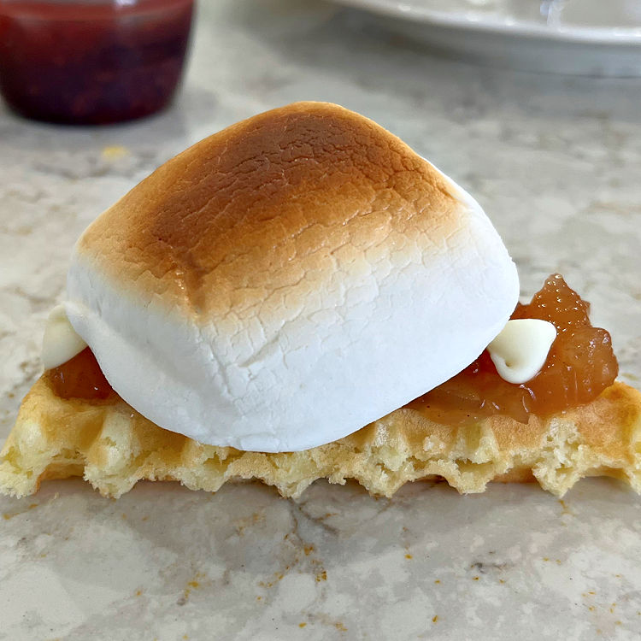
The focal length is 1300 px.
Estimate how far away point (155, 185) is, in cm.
14.5
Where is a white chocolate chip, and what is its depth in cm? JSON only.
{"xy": [521, 349], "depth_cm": 14.4}
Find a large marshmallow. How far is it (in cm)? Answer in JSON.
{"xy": [288, 284], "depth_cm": 13.4}
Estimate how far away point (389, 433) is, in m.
0.14
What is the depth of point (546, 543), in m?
0.14
